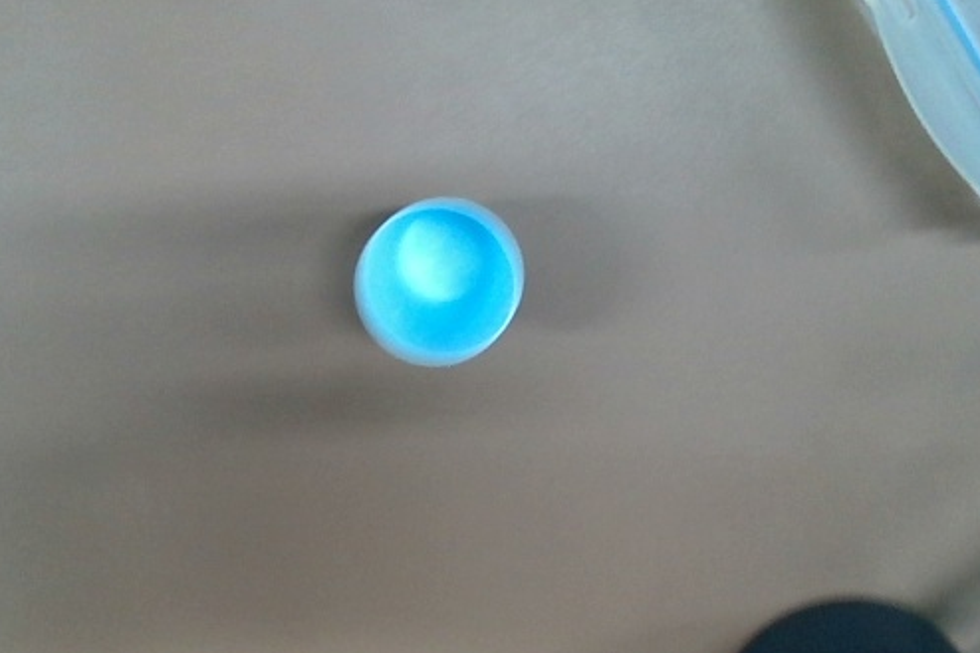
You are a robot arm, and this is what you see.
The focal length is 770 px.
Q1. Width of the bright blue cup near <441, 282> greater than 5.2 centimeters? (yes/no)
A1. Yes

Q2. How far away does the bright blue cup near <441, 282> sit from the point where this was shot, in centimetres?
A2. Approximately 41.2 centimeters

